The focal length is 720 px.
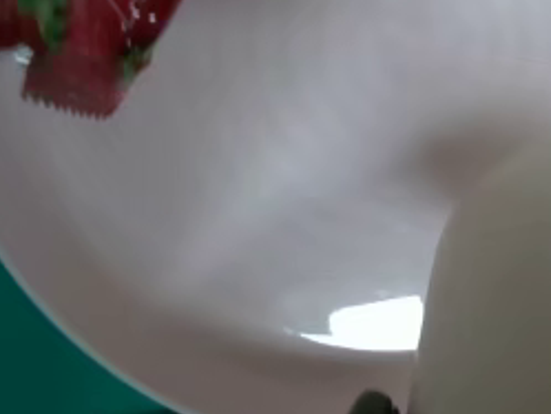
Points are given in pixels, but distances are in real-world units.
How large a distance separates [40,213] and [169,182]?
25 millimetres

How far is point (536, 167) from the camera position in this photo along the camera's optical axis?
14.6cm

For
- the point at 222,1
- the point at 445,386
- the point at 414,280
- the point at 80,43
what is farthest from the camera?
the point at 414,280

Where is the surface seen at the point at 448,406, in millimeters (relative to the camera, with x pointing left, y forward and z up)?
(-18, 75, -21)

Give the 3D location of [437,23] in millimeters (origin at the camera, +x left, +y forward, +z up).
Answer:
(-35, 151, 40)

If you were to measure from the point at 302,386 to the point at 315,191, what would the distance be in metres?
0.047

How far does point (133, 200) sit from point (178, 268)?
0.018 m

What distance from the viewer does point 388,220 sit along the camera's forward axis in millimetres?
165

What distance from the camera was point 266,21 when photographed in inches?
5.91

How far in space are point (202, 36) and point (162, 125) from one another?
0.067 feet

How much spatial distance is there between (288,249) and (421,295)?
0.112ft

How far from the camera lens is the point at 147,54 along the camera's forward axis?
13.8 centimetres

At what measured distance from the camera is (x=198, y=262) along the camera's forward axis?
0.166 metres

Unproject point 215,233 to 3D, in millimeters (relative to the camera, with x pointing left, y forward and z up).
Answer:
(12, 164, -6)

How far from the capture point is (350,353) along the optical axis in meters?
0.174

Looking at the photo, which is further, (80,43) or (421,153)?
(421,153)

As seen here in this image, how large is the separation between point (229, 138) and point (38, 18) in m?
0.049

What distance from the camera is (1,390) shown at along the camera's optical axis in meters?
0.184

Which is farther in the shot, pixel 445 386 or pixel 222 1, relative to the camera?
pixel 222 1

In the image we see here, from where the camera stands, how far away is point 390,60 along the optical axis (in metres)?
0.153

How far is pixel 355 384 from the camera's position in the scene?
174 millimetres

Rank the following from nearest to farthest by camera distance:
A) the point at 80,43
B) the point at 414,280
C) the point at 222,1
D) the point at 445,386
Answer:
the point at 445,386, the point at 80,43, the point at 222,1, the point at 414,280

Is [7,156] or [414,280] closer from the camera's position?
[7,156]
